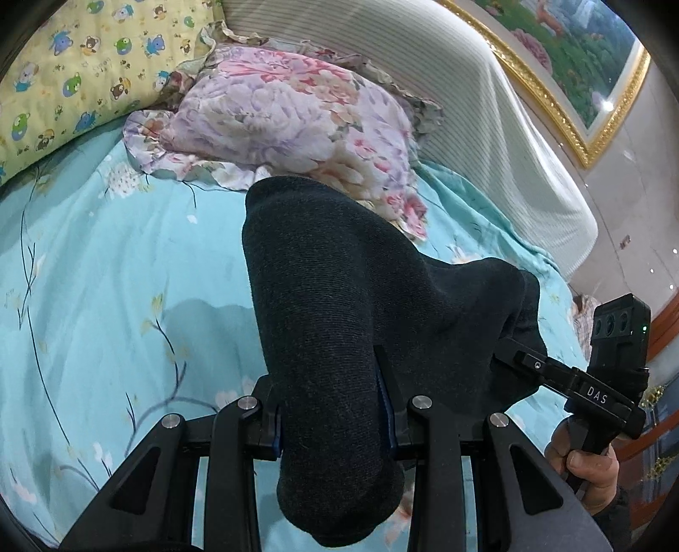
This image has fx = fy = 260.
As seen in the photo, which lies farther from the camera: pixel (332, 96) or pixel (173, 128)?

pixel (332, 96)

So which is further, pixel (163, 254) or pixel (546, 296)?

pixel (546, 296)

Depth estimate for pixel (348, 60), please. Report lengths in mm.

309 mm

is pixel (480, 107) closer than 220 mm to the camera
True or false?

false

Based on this photo, what's the distance between pixel (332, 96) and pixel (546, 296) in mm?

741 mm

